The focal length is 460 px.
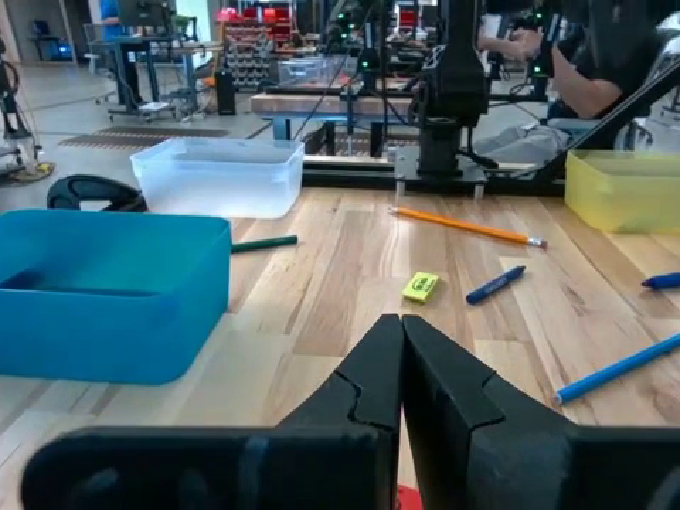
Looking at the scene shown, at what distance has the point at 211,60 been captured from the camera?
5.075 meters

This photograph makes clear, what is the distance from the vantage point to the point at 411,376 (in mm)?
85

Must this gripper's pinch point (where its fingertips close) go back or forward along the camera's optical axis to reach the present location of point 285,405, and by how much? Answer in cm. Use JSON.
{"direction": "forward", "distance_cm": 16.6}

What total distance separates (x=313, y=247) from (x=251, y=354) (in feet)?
0.592

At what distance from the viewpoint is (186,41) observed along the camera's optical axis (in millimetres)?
4748

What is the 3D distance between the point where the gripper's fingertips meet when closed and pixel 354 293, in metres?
0.282

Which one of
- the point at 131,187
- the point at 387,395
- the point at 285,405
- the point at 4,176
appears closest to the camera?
the point at 387,395

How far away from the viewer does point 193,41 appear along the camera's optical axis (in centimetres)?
480.1

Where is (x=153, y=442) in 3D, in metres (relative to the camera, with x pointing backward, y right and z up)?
(-0.034, -0.014, -0.014)

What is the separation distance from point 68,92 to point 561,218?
586.1 cm

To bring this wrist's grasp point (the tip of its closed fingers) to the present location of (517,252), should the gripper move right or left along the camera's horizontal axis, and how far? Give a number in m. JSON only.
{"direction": "right", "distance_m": 0.166}

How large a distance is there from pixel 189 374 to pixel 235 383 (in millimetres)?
33

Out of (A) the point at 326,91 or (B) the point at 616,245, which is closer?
(B) the point at 616,245

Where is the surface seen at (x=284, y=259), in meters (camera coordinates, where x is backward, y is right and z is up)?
(-0.451, -0.054, -0.005)

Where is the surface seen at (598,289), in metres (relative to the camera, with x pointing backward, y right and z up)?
(-0.393, 0.229, -0.031)

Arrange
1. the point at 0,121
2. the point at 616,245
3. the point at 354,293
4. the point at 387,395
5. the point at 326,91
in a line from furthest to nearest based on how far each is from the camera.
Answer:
1. the point at 0,121
2. the point at 326,91
3. the point at 616,245
4. the point at 354,293
5. the point at 387,395

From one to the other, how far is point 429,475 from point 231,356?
0.259 m

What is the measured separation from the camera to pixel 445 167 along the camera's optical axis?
63.3cm

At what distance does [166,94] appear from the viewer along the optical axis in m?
5.281

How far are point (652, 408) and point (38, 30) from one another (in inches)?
235.91

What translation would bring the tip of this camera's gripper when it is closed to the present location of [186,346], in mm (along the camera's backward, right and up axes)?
(-189, -114, -38)

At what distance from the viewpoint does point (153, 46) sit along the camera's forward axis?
4.739m

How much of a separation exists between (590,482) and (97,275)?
437 millimetres

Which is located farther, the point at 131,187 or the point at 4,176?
the point at 4,176

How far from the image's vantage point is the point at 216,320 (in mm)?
352

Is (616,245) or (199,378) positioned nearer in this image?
(199,378)

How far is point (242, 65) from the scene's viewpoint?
16.585 feet
